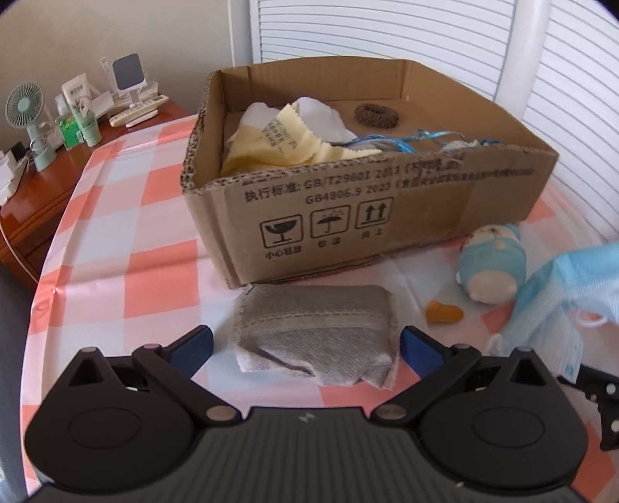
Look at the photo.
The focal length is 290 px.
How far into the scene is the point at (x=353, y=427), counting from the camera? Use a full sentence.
From the viewpoint of this photo, the point at (x=353, y=427) is 0.054 m away.

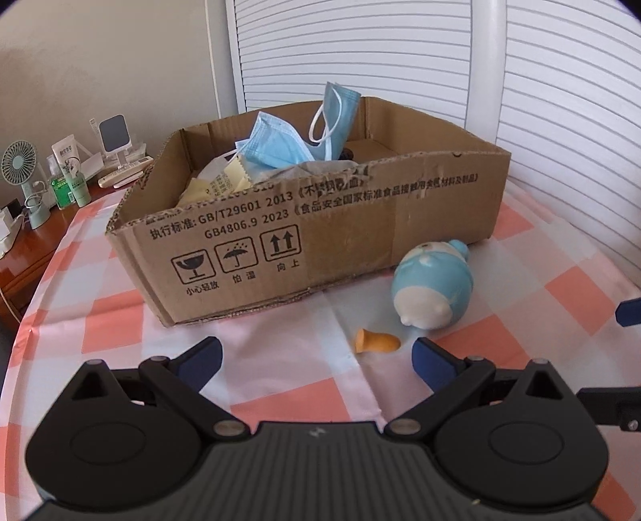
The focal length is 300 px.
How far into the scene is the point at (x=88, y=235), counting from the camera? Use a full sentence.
From the viewpoint of this photo, the point at (x=88, y=235) is 0.273 m away.

